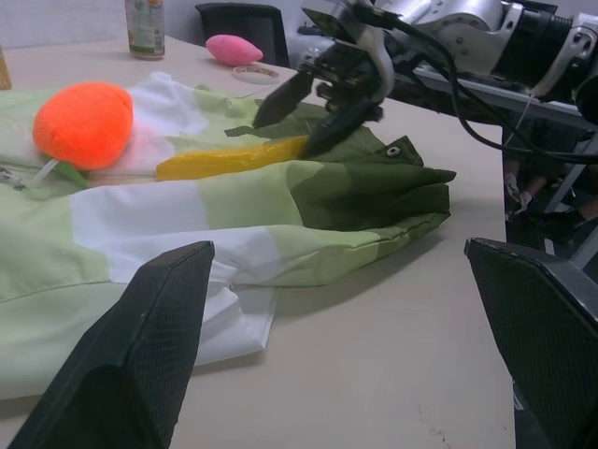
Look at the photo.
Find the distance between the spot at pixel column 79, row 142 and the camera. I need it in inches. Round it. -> It's about 11 in away.
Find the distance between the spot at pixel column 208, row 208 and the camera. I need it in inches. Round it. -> It's about 10 in away.
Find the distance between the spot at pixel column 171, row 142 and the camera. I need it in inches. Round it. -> It's about 14 in away.
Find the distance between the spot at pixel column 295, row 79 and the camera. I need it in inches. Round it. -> It's about 14 in away.
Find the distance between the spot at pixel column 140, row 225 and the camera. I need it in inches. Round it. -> It's about 9 in away.
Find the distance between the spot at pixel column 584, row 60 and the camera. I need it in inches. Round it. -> It's about 12 in away.
